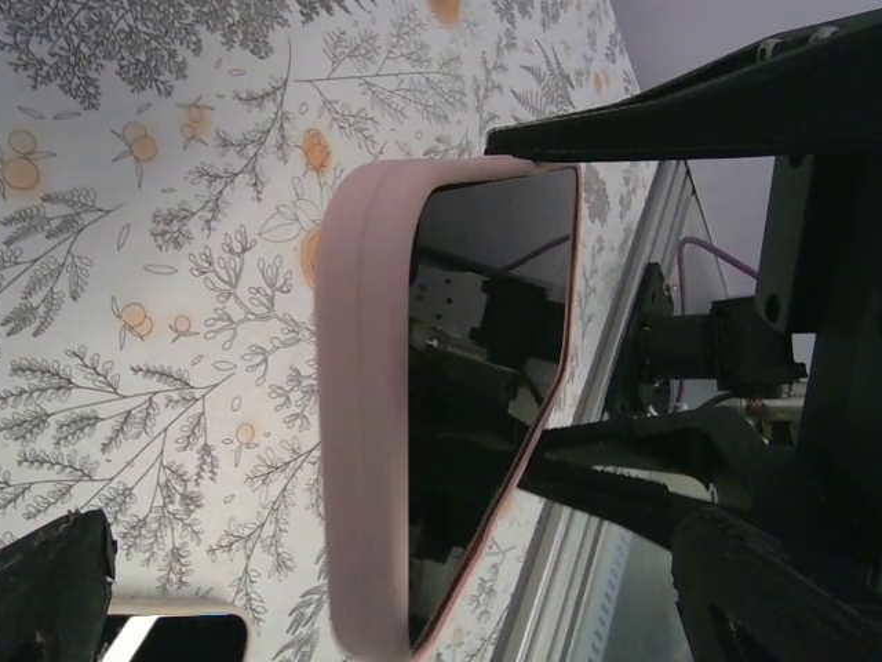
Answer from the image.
(1) During a left-to-right gripper sweep in the camera's view, is the dark phone @ (x=203, y=637) reached after or before the gripper's present spot?
Solution: before
(2) Suppose the image is mirrored across its vertical midline. Is the dark phone @ (x=203, y=637) then right or left of centre?
Solution: right
(3) Scanning sideways across the image, starting from which edge, left or right, would the floral table cover @ (x=73, y=159) turn up later?
Solution: right
